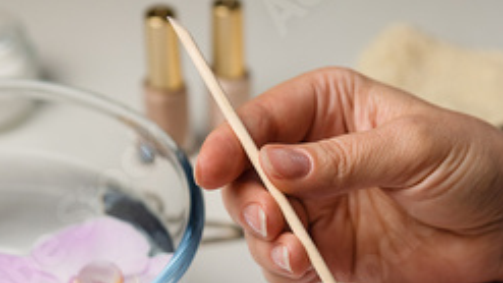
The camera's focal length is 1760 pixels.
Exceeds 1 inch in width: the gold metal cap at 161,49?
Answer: no
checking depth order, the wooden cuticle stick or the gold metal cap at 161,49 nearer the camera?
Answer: wooden cuticle stick
